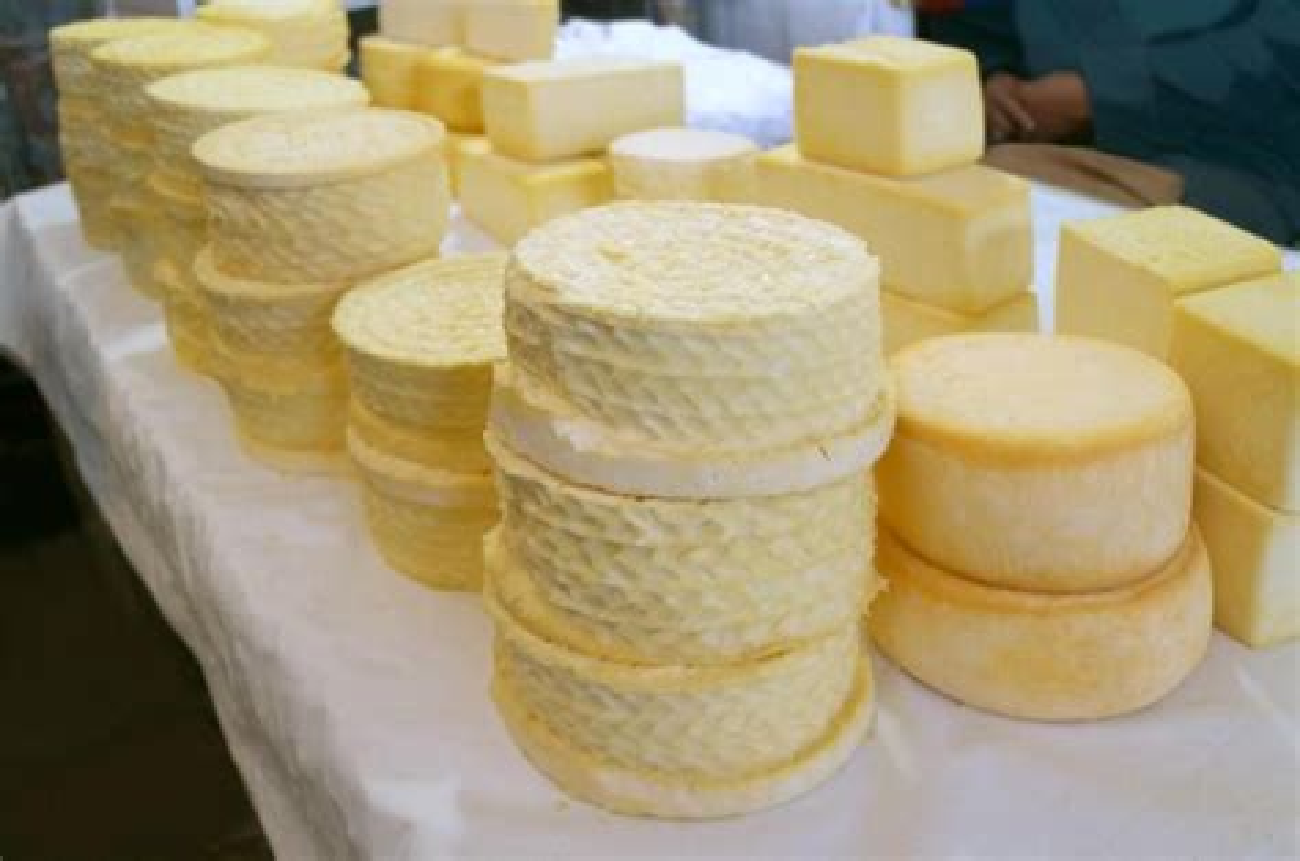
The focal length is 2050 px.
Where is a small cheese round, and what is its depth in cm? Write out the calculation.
Location: (1046, 637)
Edge pixels: (873, 632), (1208, 643)
Apparent size = √((1208 - 873)² + (643 - 632)²) = 335 px
True size ≈ 20.1 cm
Distance = focal length · true size / apparent size = 2050 · 20.1 / 335 = 123.0 cm
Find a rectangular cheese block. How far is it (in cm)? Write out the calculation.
Location: (920, 226)
Edge pixels: (758, 171), (1032, 264)
Apparent size = √((1032 - 758)² + (264 - 171)²) = 289 px
True size ≈ 22.0 cm
Distance = focal length · true size / apparent size = 2050 · 22.0 / 289 = 156.1 cm
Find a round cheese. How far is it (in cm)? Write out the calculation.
Location: (695, 333)
Edge pixels: (506, 322), (879, 344)
Apparent size = √((879 - 506)² + (344 - 322)²) = 374 px
True size ≈ 20.3 cm
Distance = focal length · true size / apparent size = 2050 · 20.3 / 374 = 111.3 cm
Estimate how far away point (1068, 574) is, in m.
1.217
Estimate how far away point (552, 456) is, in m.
1.131
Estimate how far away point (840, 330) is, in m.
1.115
